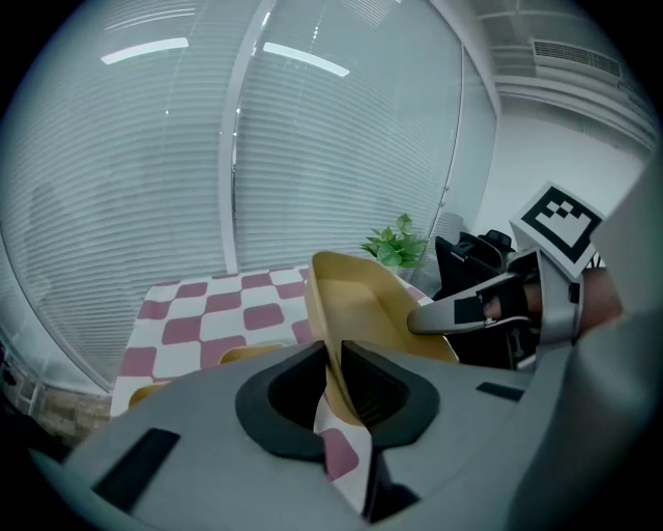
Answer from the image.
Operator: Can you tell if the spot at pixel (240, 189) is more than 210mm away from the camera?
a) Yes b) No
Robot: a
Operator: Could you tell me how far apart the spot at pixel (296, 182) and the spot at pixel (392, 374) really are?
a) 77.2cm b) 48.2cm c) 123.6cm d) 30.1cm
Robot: b
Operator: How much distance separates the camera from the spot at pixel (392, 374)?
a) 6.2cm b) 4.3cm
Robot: a
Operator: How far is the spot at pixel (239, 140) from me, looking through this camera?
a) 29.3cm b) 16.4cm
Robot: a
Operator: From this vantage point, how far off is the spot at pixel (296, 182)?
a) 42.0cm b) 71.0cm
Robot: a
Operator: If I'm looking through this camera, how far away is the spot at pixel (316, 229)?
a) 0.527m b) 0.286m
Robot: a
